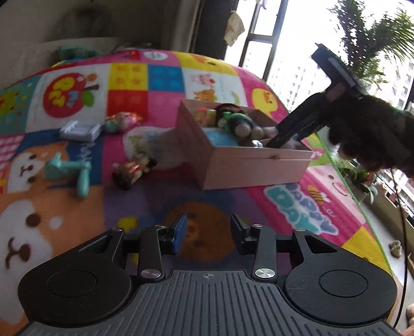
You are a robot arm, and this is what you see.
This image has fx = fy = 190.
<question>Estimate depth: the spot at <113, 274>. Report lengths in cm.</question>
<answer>5.6 centimetres</answer>
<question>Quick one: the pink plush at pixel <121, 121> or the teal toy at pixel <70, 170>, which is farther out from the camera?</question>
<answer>the pink plush</answer>
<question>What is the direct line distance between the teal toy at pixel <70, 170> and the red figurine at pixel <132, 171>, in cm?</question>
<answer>9.0 centimetres</answer>
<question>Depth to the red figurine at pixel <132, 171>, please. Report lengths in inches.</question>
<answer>9.0 inches</answer>
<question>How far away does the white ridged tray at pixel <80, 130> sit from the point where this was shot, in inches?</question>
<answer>12.1 inches</answer>
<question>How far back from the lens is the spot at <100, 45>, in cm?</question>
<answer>77.9 centimetres</answer>
